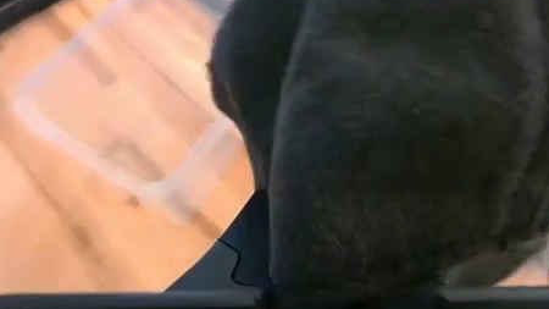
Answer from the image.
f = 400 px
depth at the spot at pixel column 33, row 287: 0.409 meters
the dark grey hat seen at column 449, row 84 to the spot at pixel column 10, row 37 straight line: 0.686 meters
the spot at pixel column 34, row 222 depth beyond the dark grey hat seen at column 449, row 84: 0.368 meters
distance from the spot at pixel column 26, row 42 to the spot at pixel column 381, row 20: 0.651 meters
